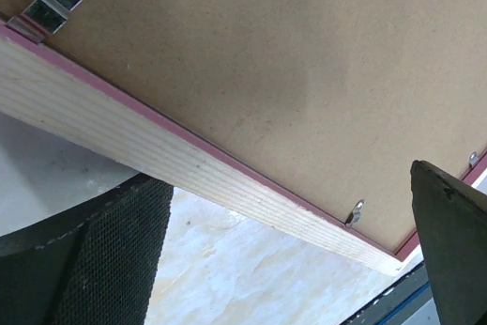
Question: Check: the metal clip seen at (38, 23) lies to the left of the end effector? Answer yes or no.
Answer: Yes

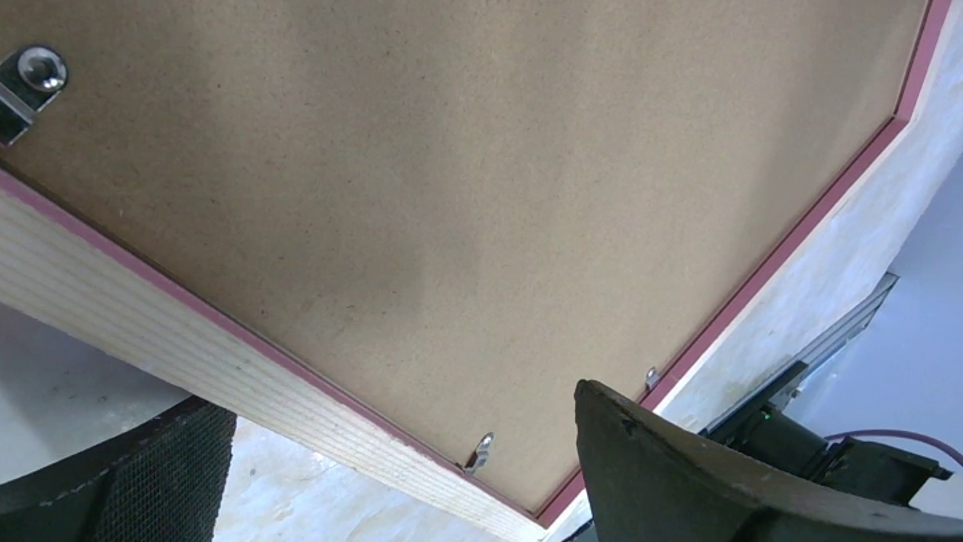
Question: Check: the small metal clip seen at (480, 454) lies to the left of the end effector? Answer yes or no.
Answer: No

